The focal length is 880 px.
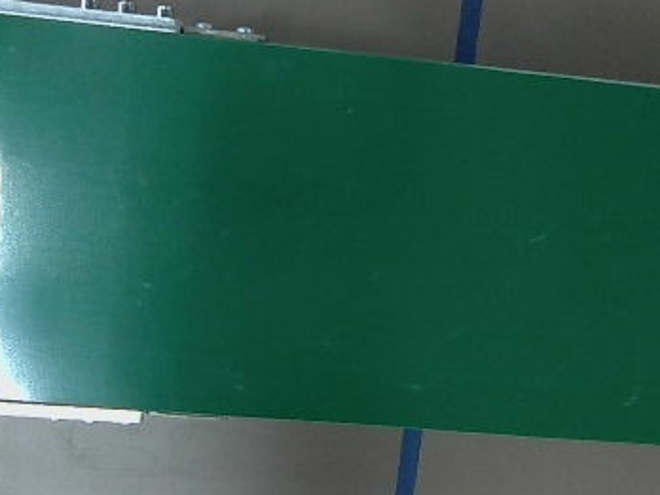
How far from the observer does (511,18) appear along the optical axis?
0.420m

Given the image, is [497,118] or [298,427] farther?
[298,427]

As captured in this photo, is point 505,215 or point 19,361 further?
point 505,215

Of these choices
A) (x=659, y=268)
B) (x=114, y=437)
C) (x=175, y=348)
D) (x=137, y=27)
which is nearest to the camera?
(x=137, y=27)

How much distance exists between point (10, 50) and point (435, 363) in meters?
0.209

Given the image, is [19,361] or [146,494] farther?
[146,494]

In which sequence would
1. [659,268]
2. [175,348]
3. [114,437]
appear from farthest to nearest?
1. [114,437]
2. [659,268]
3. [175,348]

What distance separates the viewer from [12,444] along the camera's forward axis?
41.7 centimetres

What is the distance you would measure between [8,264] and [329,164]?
13.2 cm

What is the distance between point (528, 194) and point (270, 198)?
0.105 metres

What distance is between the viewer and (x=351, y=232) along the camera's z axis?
35.4 centimetres

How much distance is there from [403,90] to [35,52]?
142mm

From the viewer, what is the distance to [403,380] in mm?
367

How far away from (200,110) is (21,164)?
72 millimetres

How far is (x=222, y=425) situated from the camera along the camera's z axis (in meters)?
0.432

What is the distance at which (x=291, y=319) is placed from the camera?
355mm

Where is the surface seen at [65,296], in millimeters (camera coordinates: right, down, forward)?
(-104, 20, 339)

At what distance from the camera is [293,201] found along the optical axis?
34.8 centimetres

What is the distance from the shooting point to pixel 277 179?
346 millimetres

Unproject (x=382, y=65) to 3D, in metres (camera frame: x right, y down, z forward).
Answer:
(0.020, -0.071, 0.344)

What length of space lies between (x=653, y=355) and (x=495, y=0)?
174mm

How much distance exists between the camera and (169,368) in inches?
13.77

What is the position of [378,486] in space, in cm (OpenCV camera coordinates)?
(2.4, 12.1, 45.0)
